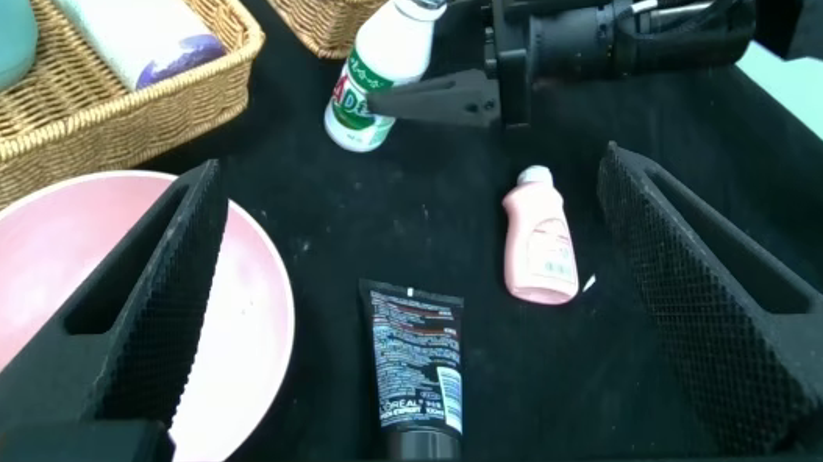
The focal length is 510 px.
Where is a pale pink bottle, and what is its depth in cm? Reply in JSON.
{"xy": [542, 277], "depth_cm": 35.8}
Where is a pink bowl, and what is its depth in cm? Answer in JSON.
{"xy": [8, 277], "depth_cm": 23.5}
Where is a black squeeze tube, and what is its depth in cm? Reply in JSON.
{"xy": [414, 316], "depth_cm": 32.6}
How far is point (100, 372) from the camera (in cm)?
6.8
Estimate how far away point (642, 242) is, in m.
0.104
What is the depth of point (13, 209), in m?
0.224
